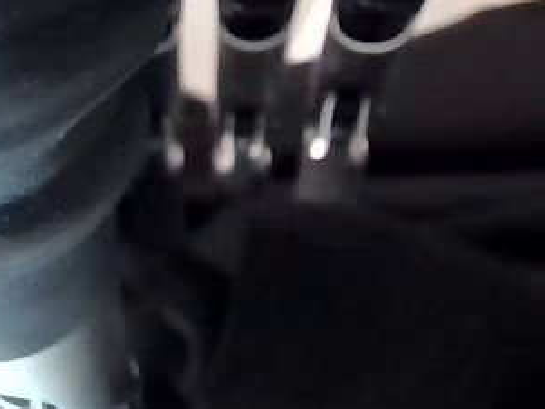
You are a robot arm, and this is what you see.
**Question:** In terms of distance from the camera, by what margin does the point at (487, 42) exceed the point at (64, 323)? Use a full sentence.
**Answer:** From the viewpoint, the point at (487, 42) is farther than the point at (64, 323) by approximately 12.4 centimeters.

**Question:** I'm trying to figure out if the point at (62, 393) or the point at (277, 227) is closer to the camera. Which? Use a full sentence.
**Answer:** For the point at (62, 393) versus the point at (277, 227), closer to the camera is the point at (62, 393).

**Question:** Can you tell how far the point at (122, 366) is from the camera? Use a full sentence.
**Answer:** The range from the camera to the point at (122, 366) is 8.8 centimeters.

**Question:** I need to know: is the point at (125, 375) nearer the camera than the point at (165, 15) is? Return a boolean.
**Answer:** False

